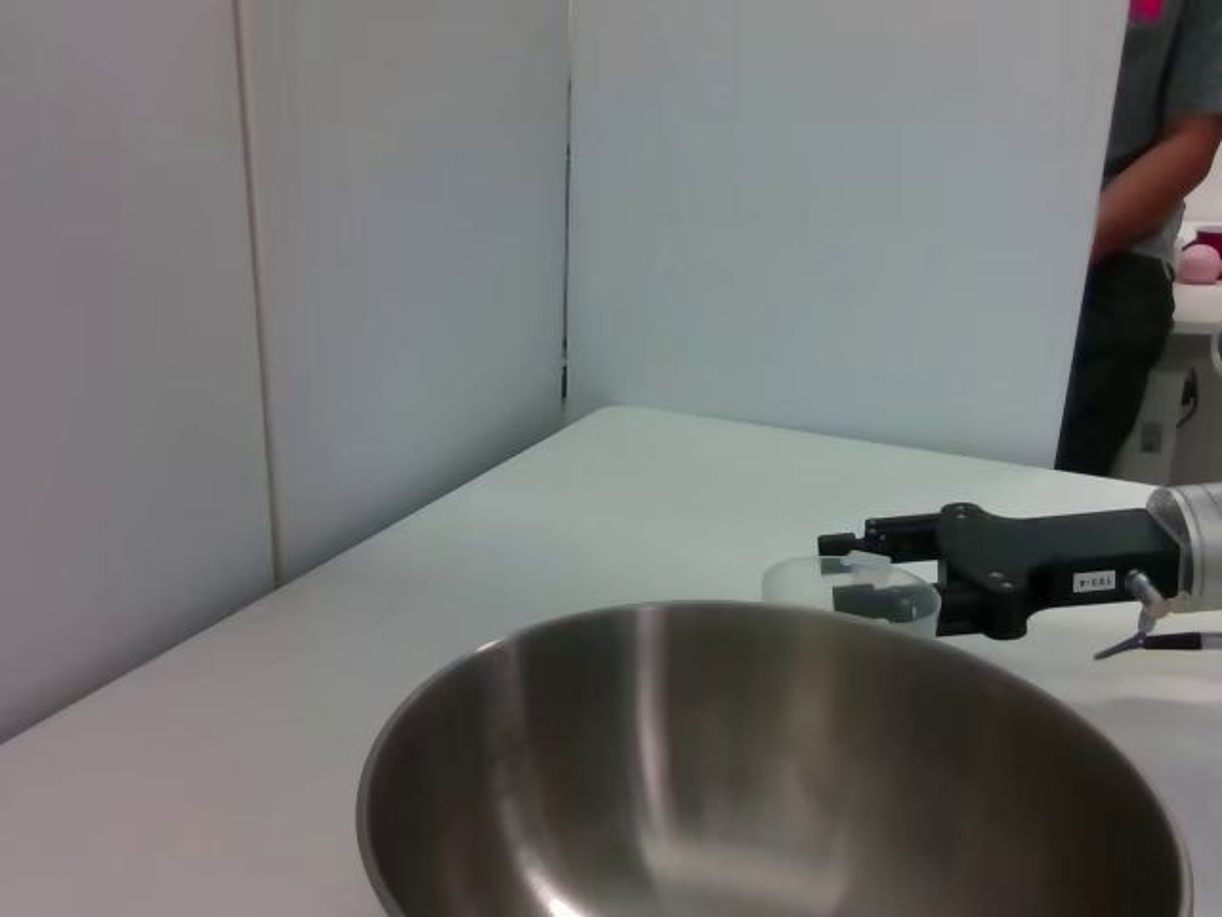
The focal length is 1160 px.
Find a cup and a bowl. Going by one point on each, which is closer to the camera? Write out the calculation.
Cup: pixel (898, 608), depth ≈ 47.9 cm
Bowl: pixel (766, 763), depth ≈ 41.5 cm
Compare the depths: 41.5 < 47.9
Closer to the camera: bowl
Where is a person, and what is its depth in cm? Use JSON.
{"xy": [1148, 230], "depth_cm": 148.9}
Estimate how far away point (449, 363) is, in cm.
79.5
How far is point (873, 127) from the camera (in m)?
0.837
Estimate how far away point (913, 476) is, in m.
0.824
